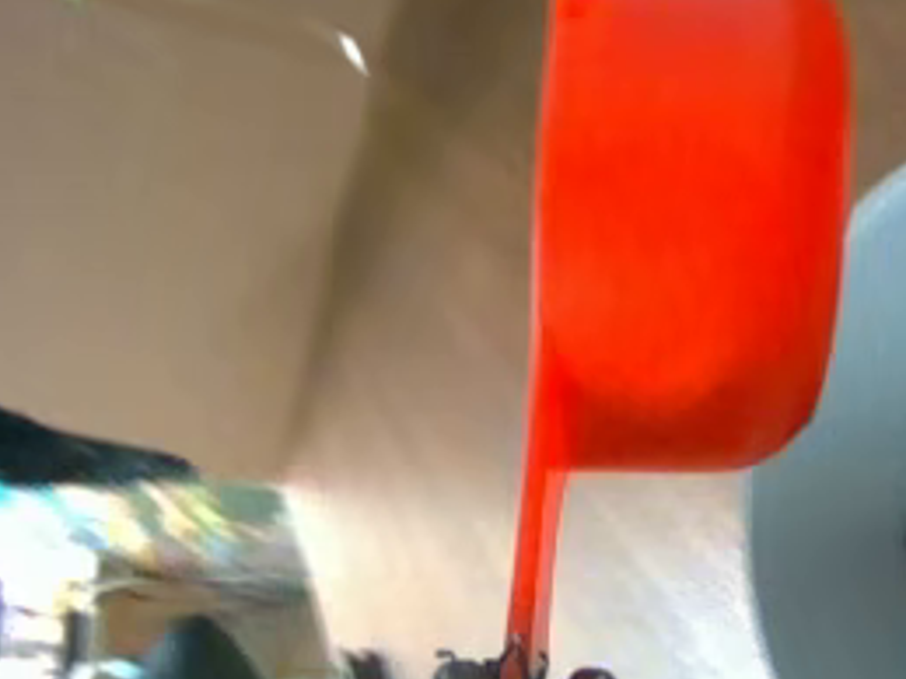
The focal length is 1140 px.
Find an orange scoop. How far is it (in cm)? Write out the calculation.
Pixel: (690, 190)
Endpoints: (535, 308), (829, 327)
Size in pixels = sqrt((829 - 535)^2 + (327 - 308)^2) = 295 px
Real size ≈ 2.6 cm
Distance from the camera = focal length * real size / size in pixels = 1140 * 2.6 / 295 = 10.0 cm
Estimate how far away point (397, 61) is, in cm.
90.0
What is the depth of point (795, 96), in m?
0.101
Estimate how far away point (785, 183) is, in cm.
10.0
